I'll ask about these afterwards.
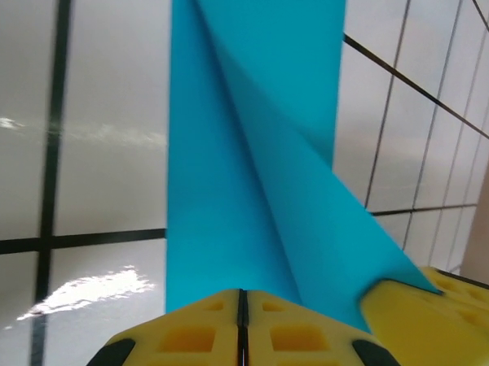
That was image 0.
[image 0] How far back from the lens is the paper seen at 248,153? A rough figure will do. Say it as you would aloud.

One hundred thirty-six millimetres

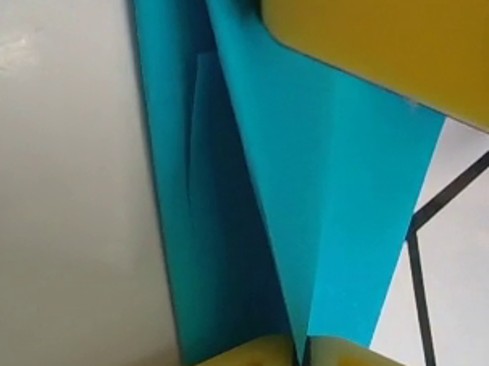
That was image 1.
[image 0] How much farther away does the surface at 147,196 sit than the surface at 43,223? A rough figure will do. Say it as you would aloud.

Twenty-one millimetres

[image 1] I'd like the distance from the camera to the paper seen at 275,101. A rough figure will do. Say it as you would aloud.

Ninety-two millimetres

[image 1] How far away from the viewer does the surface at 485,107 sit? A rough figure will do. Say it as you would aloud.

Sixty millimetres

